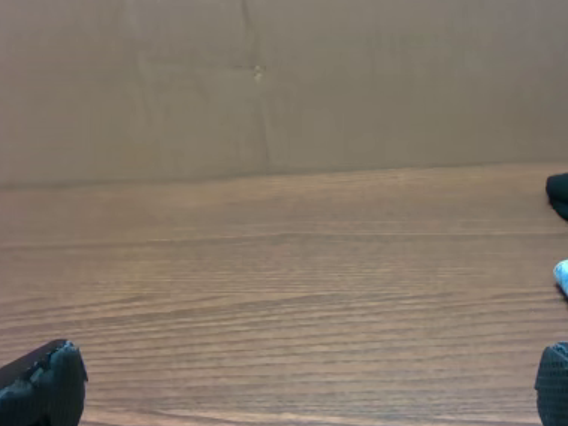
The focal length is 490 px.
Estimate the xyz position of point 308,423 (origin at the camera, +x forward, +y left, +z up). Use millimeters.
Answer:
(302, -16, -129)

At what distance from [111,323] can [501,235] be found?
14.16 inches

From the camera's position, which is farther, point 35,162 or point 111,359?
point 35,162

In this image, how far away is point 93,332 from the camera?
0.408 metres

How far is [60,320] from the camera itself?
1.404 ft

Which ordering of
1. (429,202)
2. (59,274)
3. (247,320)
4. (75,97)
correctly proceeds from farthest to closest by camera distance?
(75,97) → (429,202) → (59,274) → (247,320)

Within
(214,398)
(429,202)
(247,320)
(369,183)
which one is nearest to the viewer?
(214,398)

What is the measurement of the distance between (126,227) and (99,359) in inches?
8.41

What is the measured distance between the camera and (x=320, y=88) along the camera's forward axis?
0.588 m

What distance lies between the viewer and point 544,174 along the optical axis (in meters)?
0.551

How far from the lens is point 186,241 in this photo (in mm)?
521

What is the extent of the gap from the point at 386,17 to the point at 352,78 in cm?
8.0

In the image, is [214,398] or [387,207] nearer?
[214,398]

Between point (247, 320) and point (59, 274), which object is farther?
point (59, 274)

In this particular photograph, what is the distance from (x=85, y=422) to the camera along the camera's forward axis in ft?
1.075

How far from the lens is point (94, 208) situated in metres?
0.625

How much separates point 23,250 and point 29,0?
0.303 m

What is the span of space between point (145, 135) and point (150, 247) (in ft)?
0.647

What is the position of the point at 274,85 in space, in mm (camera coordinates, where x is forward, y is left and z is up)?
(595, 11, 158)

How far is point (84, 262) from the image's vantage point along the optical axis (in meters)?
0.510

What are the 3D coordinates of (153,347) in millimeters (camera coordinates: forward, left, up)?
(383, 100, -103)

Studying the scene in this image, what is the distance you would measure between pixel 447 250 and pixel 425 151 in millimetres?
200

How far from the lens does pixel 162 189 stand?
65.6 cm
